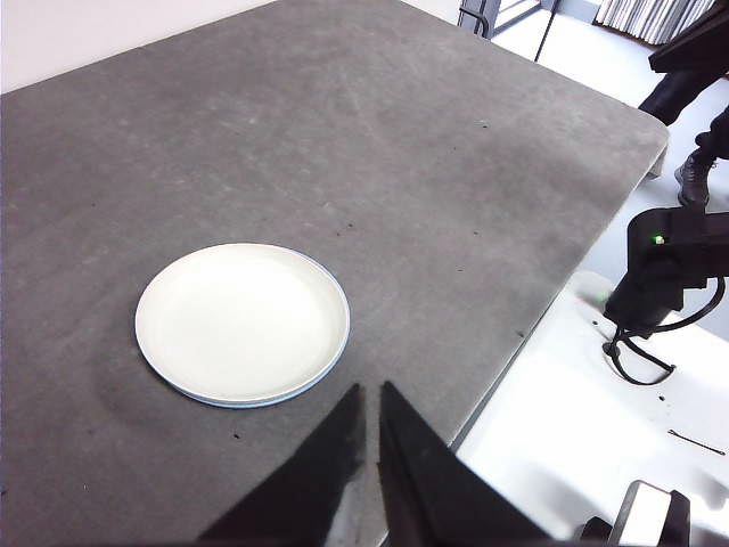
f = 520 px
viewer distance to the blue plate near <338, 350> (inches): 20.7
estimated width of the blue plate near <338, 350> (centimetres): 21.4
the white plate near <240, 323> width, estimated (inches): 8.4
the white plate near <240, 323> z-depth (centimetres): 54.3
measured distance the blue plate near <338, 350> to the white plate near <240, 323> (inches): 4.3
